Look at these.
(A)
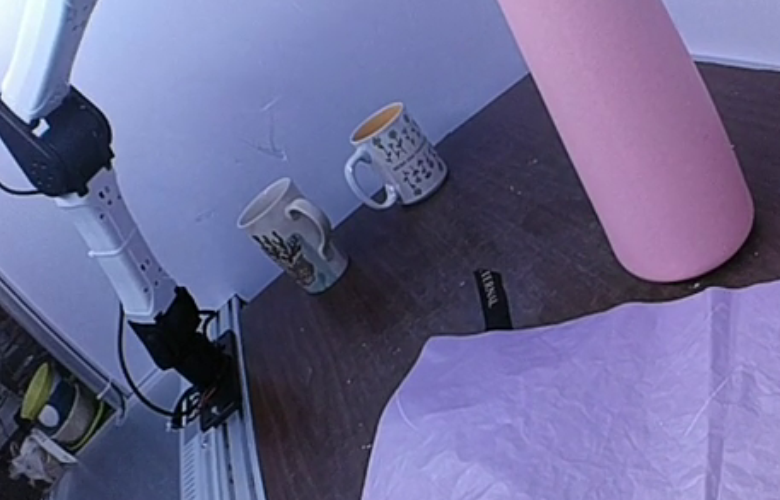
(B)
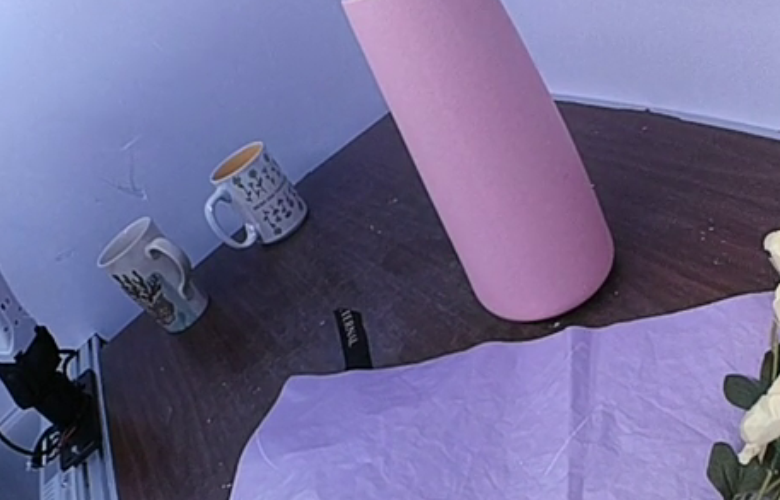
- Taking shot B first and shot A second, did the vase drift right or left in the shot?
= right
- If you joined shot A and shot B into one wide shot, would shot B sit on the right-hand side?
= yes
